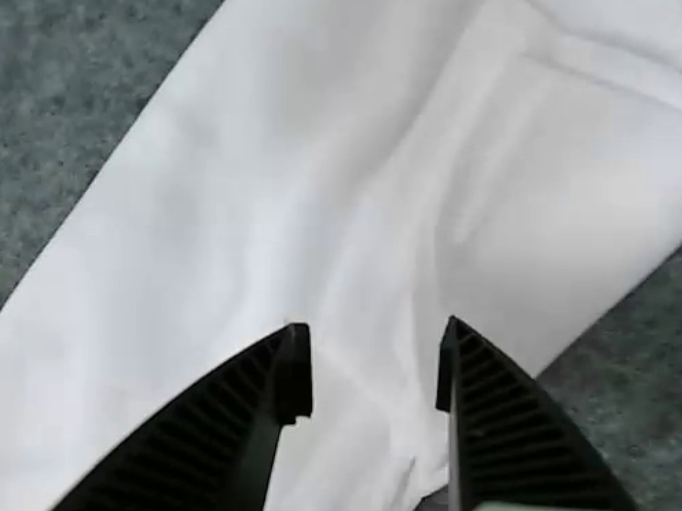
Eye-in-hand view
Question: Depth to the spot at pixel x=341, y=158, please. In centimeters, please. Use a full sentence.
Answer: From the viewpoint of this photo, the spot at pixel x=341, y=158 is 19.0cm away.

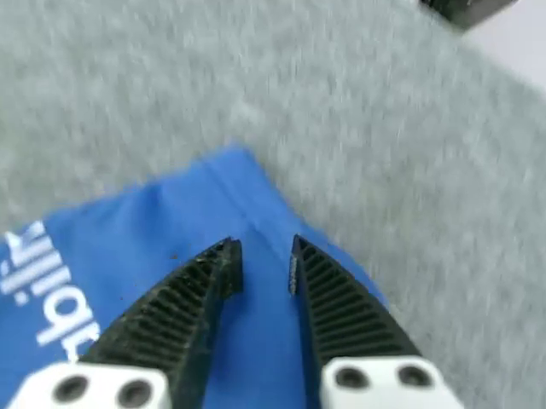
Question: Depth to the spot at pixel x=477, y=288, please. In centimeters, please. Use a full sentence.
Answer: From the viewpoint of this photo, the spot at pixel x=477, y=288 is 20.8cm away.

